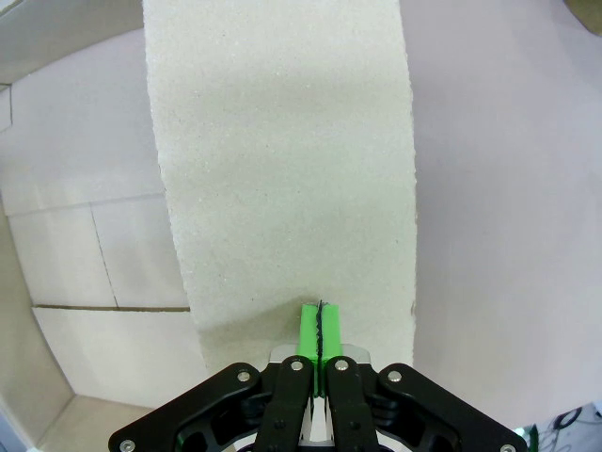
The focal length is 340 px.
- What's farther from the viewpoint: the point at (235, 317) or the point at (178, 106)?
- The point at (235, 317)
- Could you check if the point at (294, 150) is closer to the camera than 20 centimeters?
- Yes
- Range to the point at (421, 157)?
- 21.3 centimeters
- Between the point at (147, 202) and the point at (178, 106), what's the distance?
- 13.9 centimeters
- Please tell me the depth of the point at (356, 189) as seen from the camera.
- 12.5 centimeters
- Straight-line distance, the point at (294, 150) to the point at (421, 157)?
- 12.5 centimeters
